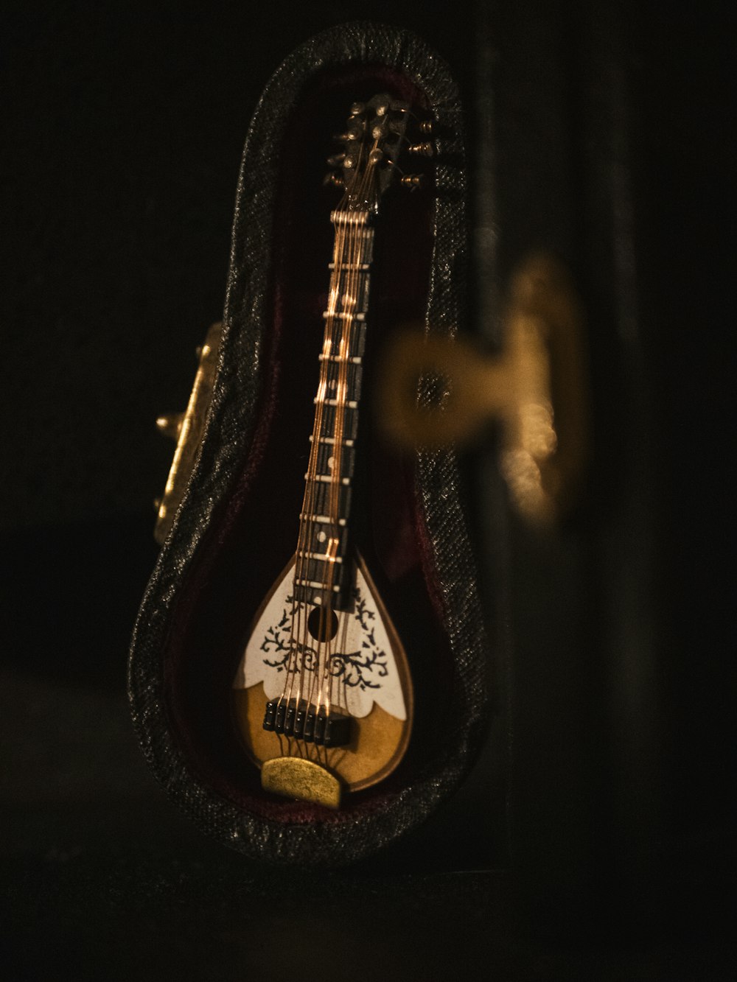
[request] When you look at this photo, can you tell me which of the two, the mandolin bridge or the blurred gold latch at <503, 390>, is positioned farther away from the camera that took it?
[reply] the mandolin bridge
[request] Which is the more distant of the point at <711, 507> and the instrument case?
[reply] the instrument case
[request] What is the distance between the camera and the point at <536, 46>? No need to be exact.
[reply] about 14 cm
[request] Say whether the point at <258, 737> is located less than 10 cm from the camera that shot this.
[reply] no
